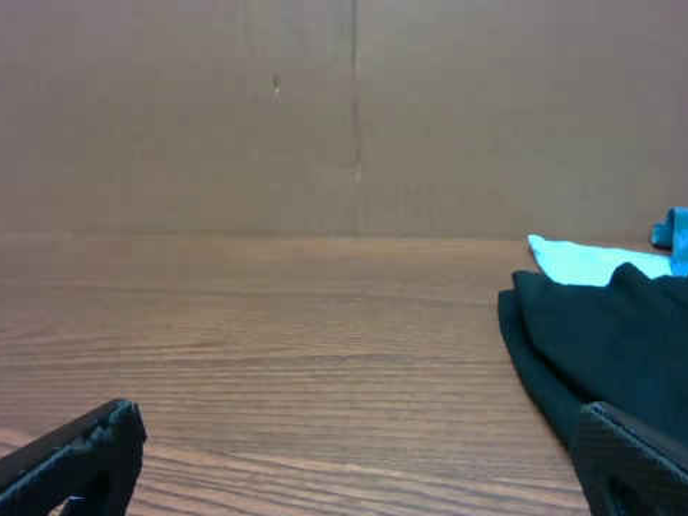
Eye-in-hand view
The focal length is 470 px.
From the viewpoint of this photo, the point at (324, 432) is 13.1 in away.
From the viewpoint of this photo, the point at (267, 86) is 23.2 in away.
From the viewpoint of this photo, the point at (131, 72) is 24.0 in away.
